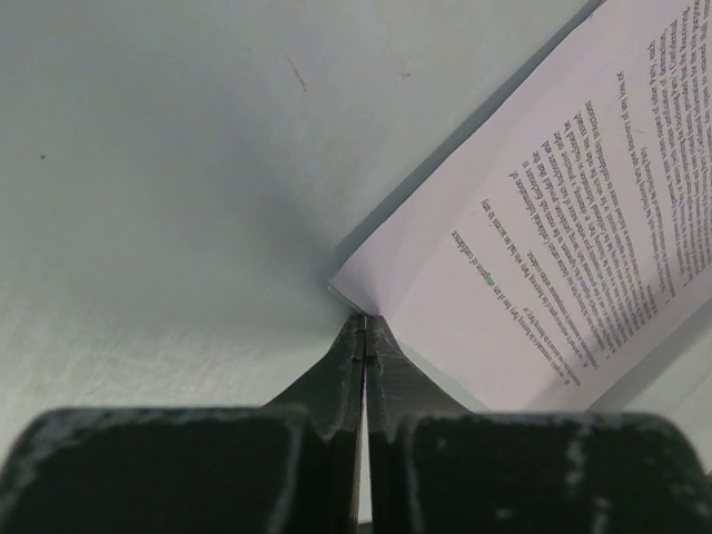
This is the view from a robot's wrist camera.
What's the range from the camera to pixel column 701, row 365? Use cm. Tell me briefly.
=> Roughly 32.3 cm from the viewpoint.
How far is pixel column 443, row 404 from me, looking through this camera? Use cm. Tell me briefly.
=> Its depth is about 8.0 cm.
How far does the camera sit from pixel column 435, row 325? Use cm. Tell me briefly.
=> The depth is 16.2 cm.
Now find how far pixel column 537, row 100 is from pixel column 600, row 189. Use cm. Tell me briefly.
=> The distance is about 5.2 cm.
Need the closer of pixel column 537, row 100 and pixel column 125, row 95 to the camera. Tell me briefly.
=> Pixel column 125, row 95 is nearer.
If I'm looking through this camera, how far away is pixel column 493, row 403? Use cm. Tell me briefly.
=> Roughly 21.4 cm from the viewpoint.
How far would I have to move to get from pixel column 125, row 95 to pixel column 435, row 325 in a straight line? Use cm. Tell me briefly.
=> Around 11.4 cm.
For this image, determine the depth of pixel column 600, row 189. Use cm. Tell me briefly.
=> Maybe 16.2 cm.
